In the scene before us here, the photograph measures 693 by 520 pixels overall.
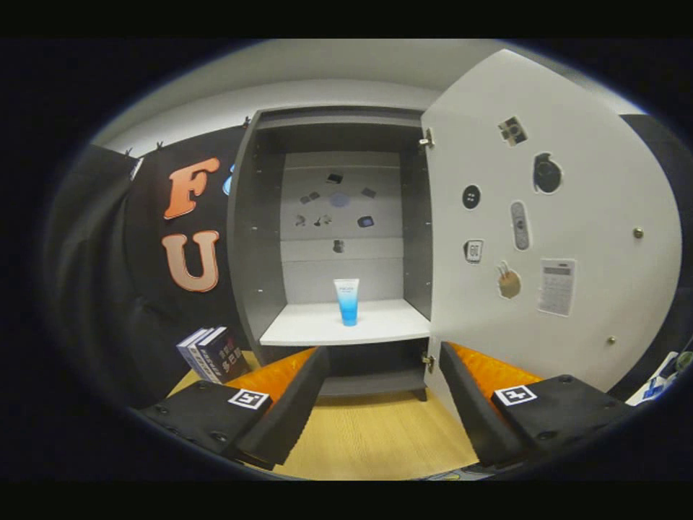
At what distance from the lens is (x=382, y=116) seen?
1.451 ft

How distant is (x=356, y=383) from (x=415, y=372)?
17.4 cm

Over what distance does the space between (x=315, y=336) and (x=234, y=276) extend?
0.216m

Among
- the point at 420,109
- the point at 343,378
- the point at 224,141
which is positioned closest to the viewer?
the point at 420,109

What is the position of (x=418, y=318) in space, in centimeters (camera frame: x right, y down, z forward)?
(17.4, 16.7, 54.5)

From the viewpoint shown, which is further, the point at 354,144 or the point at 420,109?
the point at 354,144

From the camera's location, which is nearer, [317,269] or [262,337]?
[262,337]

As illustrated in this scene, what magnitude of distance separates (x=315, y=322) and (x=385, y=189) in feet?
1.622

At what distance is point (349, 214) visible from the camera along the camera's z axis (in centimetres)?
71.0

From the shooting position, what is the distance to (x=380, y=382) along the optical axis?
0.561 m

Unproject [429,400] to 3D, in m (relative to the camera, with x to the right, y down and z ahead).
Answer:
(0.212, 0.447, 0.514)

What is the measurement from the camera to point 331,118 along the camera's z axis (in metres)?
0.438

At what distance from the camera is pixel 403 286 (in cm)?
72.6

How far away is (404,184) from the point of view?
659mm

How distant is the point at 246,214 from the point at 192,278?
61.9 cm

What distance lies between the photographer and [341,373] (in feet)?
2.011

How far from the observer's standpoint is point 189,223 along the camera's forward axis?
0.825 metres

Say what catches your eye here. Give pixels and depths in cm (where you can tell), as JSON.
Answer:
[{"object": "blue-and-white tube", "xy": [348, 300], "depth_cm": 51.5}, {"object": "wooden table", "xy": [370, 441]}, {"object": "grey cabinet", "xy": [255, 239], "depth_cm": 48.4}]
